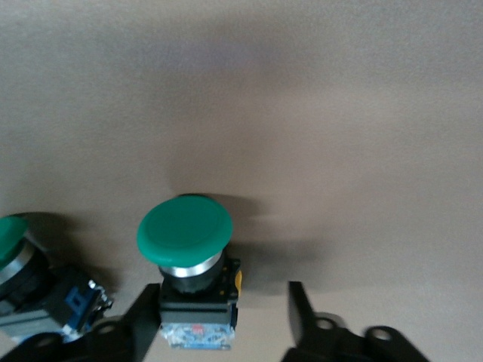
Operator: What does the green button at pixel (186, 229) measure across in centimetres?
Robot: 3.8
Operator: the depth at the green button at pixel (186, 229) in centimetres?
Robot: 11.7
